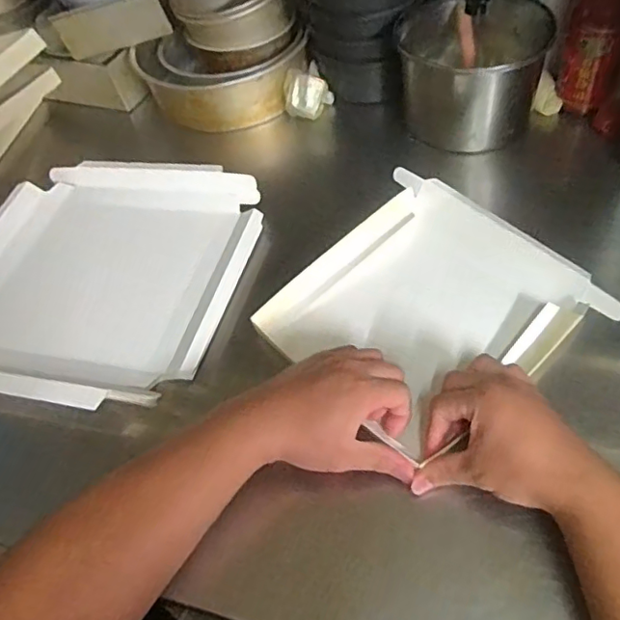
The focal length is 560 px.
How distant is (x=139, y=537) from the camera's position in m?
0.418

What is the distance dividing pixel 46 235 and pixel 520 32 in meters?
0.637

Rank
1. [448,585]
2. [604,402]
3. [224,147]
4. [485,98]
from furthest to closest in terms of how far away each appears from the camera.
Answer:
[224,147]
[485,98]
[604,402]
[448,585]

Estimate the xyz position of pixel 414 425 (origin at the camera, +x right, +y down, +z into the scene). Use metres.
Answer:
(0.098, 0.103, 0.507)

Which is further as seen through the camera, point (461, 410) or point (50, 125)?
point (50, 125)

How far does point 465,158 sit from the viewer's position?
75.2 cm

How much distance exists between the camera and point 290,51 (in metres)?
0.761

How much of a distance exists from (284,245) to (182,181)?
0.779ft

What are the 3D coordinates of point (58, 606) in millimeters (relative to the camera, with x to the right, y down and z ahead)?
(-165, 196, 400)

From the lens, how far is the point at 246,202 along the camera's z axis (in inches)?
26.56

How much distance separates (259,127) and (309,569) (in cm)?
60.3

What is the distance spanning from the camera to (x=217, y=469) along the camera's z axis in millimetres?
434

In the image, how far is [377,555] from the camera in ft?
1.457

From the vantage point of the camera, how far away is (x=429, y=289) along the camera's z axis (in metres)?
0.570

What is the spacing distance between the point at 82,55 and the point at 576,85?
2.255 ft

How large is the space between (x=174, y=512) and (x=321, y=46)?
63.7 centimetres

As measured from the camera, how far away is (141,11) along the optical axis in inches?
30.88

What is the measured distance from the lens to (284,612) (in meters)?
0.439

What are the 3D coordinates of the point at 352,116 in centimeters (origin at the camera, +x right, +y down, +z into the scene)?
(6.7, -28.7, 79.8)

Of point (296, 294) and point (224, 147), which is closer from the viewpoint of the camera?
point (296, 294)

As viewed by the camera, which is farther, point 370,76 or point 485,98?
point 370,76

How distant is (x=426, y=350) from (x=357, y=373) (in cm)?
10.5

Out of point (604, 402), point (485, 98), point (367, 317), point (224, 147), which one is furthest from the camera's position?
point (224, 147)
